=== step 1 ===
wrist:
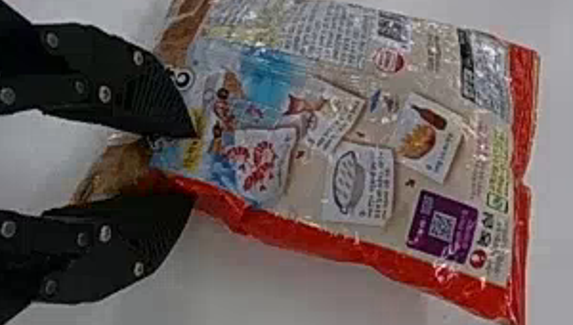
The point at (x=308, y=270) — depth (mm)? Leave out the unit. 212
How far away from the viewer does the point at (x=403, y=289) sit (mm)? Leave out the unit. 221
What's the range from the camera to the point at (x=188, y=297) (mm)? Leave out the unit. 191
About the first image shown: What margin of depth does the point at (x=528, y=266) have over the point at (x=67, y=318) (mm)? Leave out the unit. 77
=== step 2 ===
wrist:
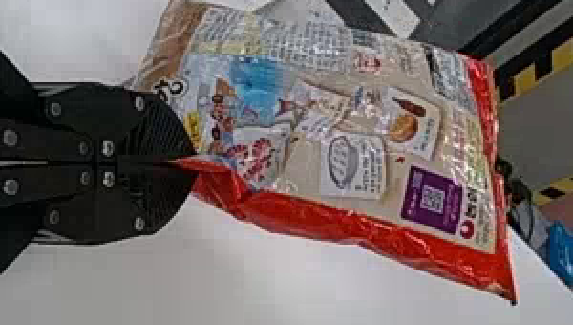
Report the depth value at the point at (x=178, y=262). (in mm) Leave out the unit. 361
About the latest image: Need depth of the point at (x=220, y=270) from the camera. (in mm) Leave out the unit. 377
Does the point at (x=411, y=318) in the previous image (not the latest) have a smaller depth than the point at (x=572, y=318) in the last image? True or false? True
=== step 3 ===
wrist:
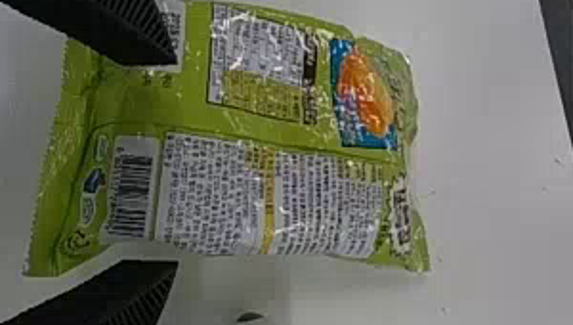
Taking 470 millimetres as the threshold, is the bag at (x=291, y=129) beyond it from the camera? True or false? False
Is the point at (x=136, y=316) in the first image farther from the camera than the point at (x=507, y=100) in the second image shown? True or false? False
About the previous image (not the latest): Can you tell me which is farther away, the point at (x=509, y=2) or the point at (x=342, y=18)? point at (x=509, y=2)
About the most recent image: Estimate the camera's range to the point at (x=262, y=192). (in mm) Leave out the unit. 214
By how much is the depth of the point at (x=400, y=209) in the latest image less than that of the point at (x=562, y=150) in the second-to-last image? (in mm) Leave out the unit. 1704
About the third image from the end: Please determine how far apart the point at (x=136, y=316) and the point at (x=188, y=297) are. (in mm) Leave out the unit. 22
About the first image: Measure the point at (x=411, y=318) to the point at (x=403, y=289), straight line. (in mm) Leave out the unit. 15
